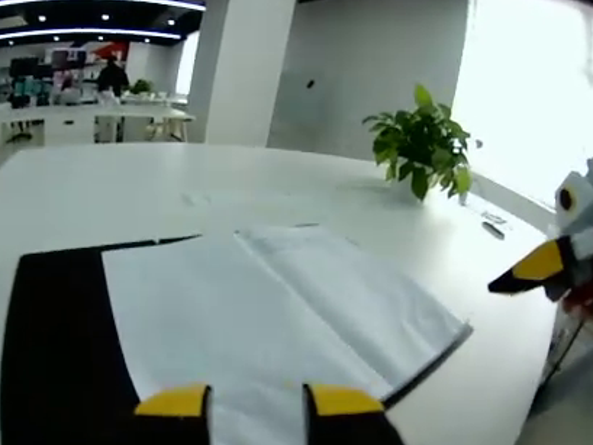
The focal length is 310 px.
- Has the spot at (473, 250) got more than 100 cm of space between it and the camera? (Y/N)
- N
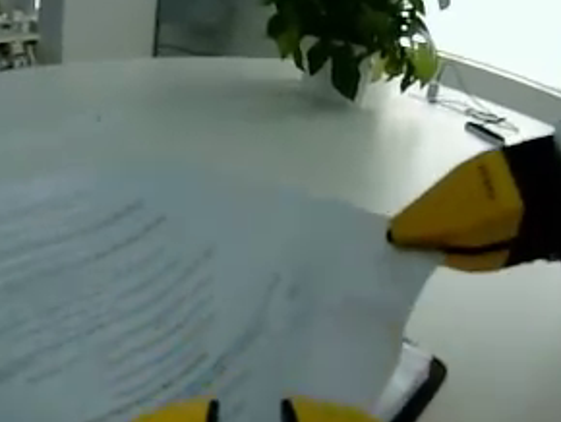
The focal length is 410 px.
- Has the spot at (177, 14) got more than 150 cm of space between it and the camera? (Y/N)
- Y
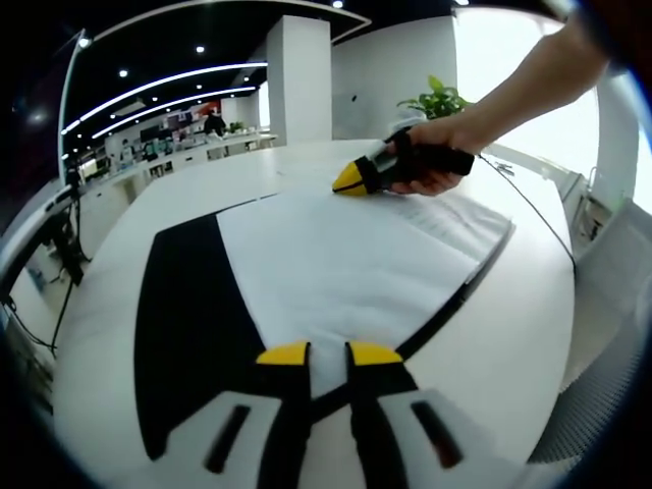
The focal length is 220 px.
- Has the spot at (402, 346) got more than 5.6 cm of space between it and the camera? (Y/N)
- Y
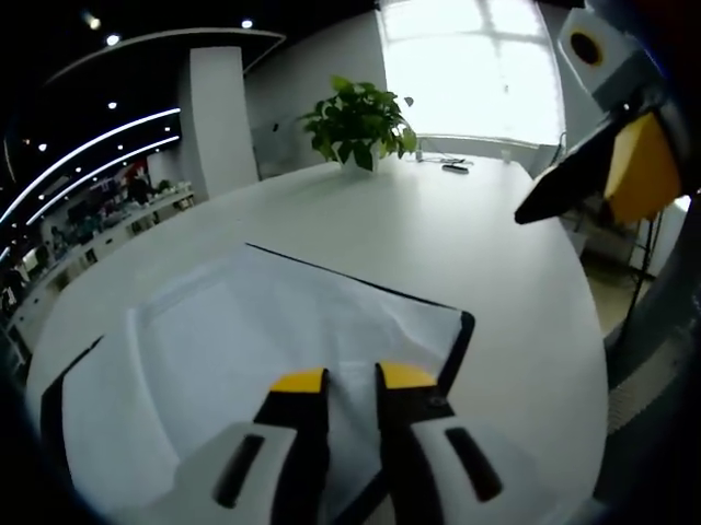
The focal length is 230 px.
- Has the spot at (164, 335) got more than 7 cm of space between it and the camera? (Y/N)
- Y
